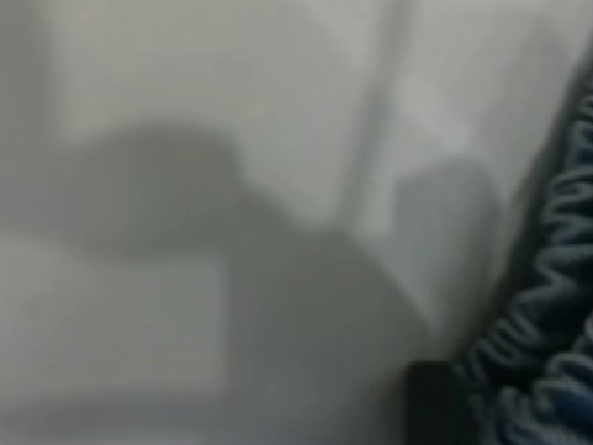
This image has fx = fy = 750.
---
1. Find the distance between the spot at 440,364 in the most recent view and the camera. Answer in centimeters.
Roughly 12.4 cm.
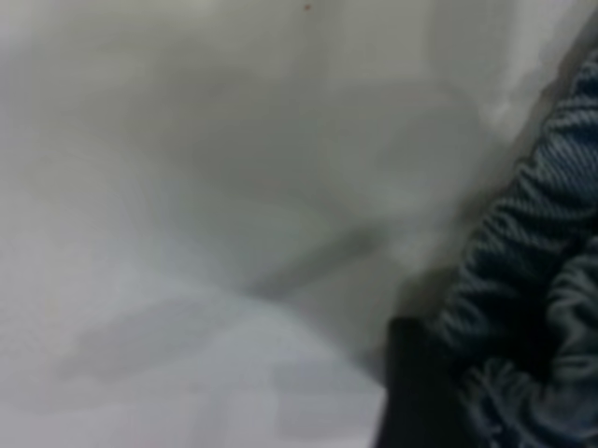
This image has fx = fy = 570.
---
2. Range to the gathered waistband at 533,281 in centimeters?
About 12.6 cm from the camera.
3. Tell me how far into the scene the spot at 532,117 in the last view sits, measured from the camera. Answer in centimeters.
That's 12.7 cm.
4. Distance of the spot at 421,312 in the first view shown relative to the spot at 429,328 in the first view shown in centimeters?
0.4 cm
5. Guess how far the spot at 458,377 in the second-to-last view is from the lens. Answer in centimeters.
I'd estimate 11.9 cm.
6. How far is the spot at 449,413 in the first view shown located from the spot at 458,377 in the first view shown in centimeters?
Best guess: 1.4 cm.
